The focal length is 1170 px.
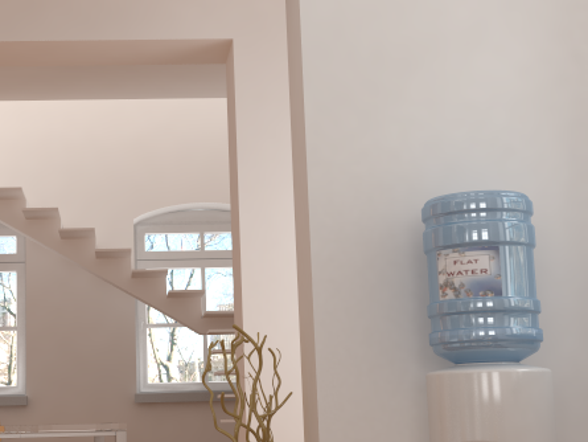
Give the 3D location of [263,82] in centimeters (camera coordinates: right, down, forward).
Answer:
(-18, -82, 698)

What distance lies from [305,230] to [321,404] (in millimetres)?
650

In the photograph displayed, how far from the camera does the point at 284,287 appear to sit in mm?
6786

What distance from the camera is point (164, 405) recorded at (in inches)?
412

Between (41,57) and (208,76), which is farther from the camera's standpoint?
(208,76)

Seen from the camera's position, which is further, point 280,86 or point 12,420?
point 12,420

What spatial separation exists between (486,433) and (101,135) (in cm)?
748

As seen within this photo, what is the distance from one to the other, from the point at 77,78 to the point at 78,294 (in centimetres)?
235

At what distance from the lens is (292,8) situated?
15.3 feet

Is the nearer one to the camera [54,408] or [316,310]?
[316,310]

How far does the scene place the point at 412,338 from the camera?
4.34 metres

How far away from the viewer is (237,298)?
702 cm

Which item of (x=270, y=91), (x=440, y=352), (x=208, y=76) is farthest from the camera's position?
(x=208, y=76)

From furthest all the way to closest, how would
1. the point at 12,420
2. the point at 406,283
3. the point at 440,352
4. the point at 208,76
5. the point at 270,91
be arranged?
the point at 12,420 > the point at 208,76 > the point at 270,91 > the point at 406,283 > the point at 440,352

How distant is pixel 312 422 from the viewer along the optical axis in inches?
172

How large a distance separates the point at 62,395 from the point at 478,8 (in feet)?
22.3

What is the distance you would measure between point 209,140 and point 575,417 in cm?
694

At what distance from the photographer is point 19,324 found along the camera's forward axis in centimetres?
1070

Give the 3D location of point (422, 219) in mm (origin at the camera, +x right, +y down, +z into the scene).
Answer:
(443, -7, 4180)

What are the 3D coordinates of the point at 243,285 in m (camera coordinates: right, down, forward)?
(-0.29, 0.37, 6.75)

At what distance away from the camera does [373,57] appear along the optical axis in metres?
4.50

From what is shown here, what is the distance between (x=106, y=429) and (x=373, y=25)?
4.81 m

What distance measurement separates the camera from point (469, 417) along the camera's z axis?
3887 mm
